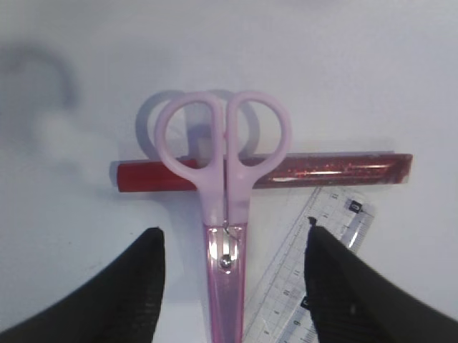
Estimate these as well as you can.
1. Give me the side offset to the scissors, measured from the fingertips. In millimetres, please.
4 millimetres left
2. How far does the scissors lie from the point of view of this shot?
A: 144 millimetres B: 272 millimetres
A
